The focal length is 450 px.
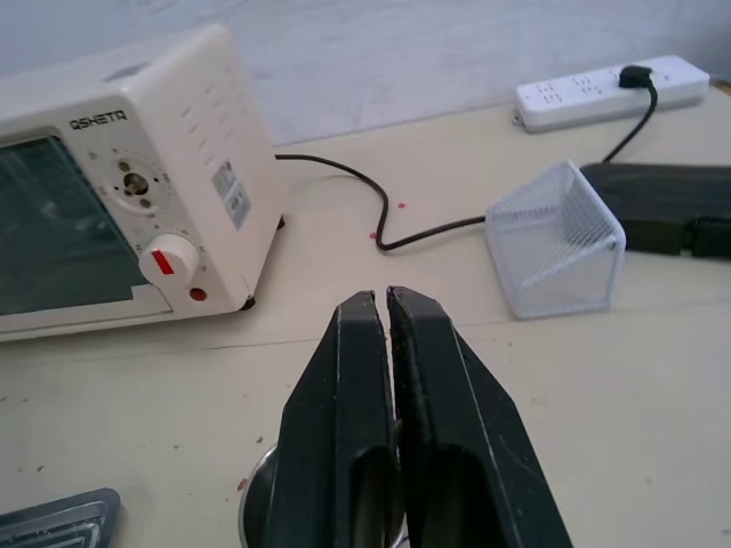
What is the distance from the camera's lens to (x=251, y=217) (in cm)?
39.6

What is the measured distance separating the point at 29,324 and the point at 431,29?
0.577m

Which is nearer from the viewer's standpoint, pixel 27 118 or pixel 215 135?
pixel 27 118

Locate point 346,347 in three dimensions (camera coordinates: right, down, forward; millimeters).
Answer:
(-2, 12, 72)

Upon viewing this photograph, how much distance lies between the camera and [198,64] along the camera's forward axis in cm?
34.8

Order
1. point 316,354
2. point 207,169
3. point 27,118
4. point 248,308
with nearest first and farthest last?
point 316,354 < point 27,118 < point 207,169 < point 248,308

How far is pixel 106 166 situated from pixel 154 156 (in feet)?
0.122

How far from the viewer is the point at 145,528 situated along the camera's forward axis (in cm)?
27.3

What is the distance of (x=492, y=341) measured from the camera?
1.040 ft

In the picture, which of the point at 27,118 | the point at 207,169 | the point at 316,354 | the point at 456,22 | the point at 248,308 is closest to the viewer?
the point at 316,354

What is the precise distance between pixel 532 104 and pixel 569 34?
0.133 metres

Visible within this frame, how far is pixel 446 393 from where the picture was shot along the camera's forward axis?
6.4 cm

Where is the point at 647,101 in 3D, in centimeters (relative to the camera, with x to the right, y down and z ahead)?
(33.9, -20.2, 52.5)

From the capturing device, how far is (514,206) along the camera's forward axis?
388 mm

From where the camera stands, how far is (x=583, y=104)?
0.545 m

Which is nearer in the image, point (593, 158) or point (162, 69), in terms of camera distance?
point (162, 69)

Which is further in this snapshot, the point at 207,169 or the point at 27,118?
the point at 207,169

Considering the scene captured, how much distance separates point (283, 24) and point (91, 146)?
0.410 m

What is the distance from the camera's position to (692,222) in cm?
32.2

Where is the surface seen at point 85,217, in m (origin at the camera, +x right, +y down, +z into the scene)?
(-0.199, -0.040, 0.328)

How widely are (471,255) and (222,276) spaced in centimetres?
21.2

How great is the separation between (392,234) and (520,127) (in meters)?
0.277

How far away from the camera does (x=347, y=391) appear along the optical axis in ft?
0.209
